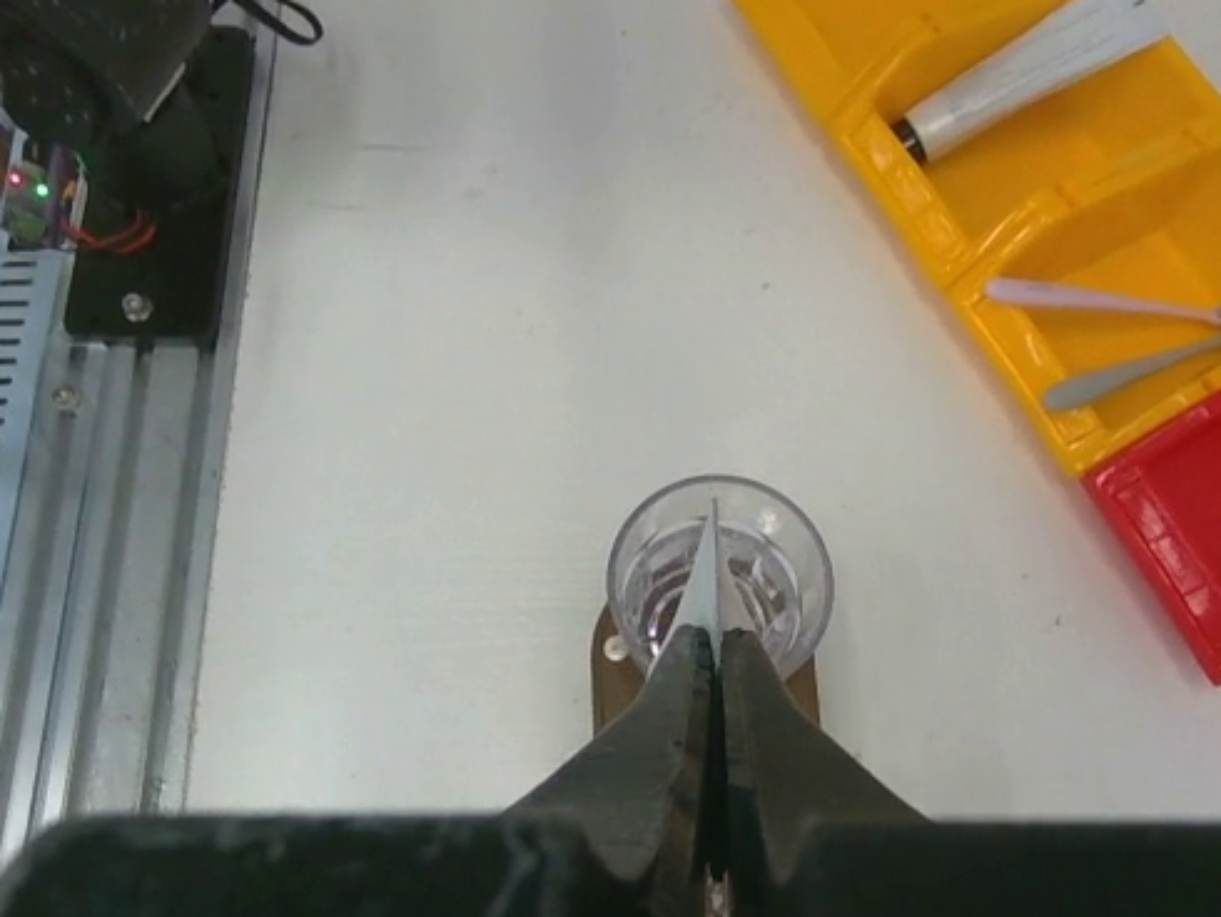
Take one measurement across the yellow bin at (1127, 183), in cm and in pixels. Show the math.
Physical size ≈ 18.2 cm
Edges: (901, 231), (1166, 41)
Apparent size = sqrt((1166 - 901)^2 + (231 - 41)^2) = 326 px
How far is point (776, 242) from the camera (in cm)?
54.4
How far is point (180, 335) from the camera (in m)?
0.475
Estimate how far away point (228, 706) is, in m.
0.428
